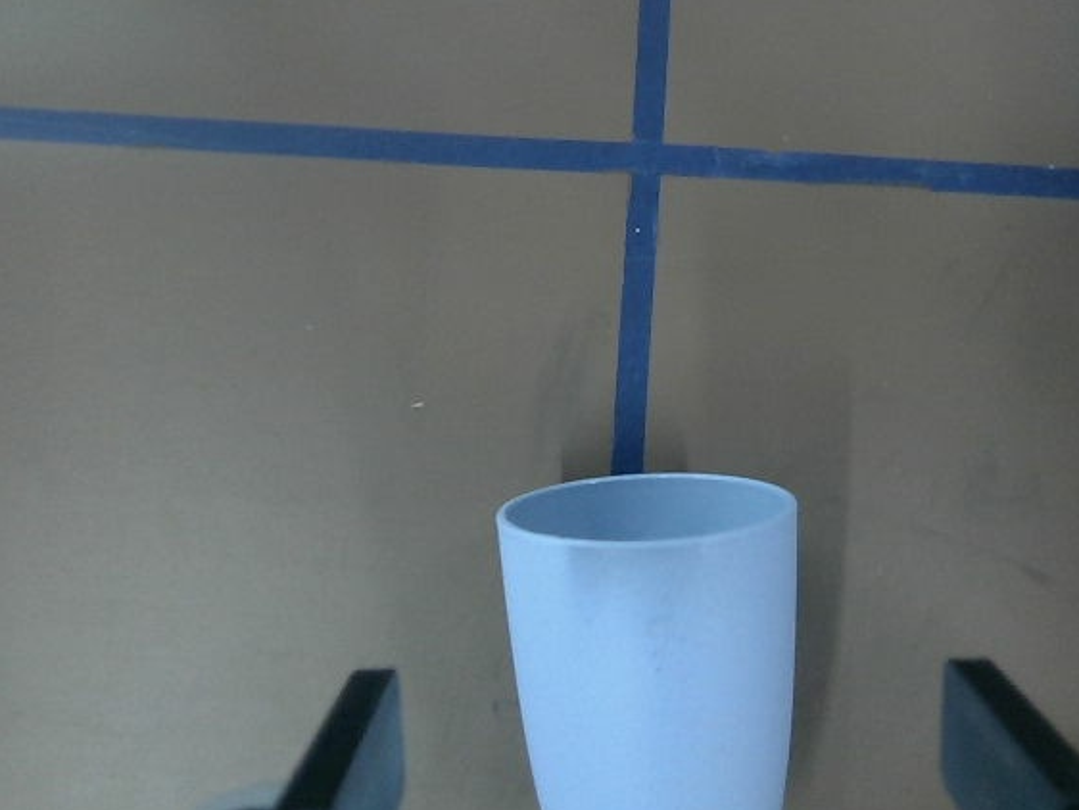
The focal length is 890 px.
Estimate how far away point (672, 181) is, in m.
0.28
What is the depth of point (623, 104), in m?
0.28
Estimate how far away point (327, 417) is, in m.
0.27
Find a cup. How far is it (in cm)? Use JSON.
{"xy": [651, 649], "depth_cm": 20.3}
